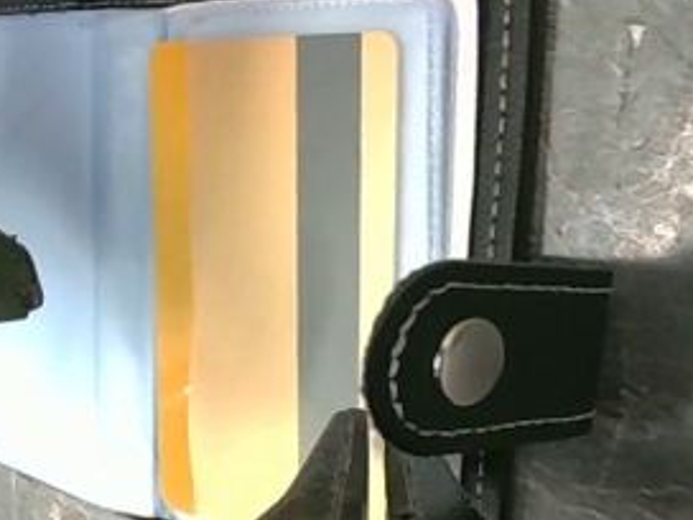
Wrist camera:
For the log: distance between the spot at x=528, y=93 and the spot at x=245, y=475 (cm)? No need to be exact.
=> About 8 centimetres.
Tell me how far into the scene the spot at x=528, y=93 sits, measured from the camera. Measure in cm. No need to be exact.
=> About 14 centimetres.
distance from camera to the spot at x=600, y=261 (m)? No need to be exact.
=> About 0.14 metres.
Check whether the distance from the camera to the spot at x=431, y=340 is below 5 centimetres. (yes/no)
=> No.
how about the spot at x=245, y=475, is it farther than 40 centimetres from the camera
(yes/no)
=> No.
